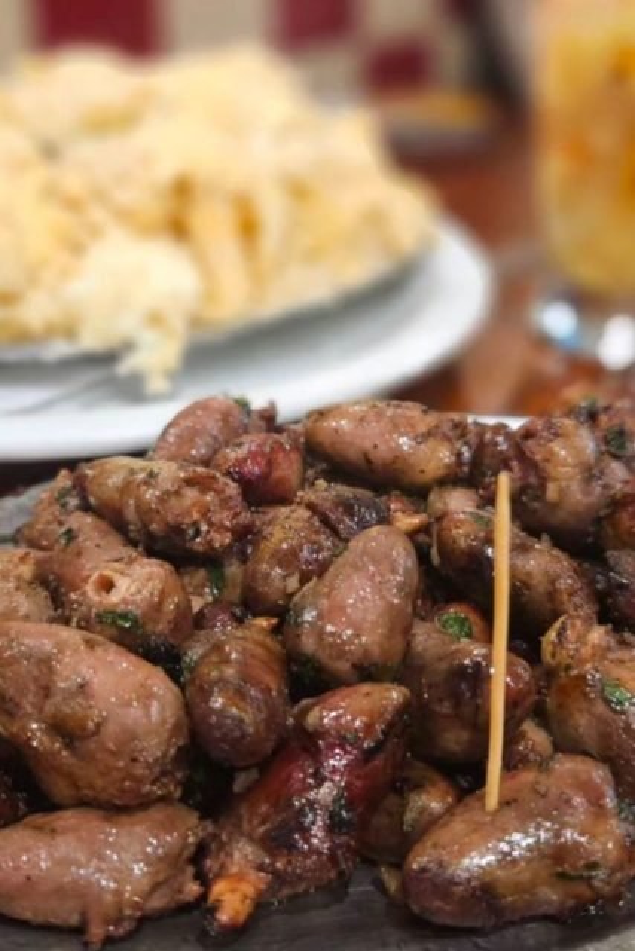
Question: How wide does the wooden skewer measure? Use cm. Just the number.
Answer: 0.2

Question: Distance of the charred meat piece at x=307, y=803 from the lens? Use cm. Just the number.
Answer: 34.4

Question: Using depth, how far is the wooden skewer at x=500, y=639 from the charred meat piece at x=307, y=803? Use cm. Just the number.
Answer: 3.8

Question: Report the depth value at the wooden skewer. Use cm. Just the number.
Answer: 34.5

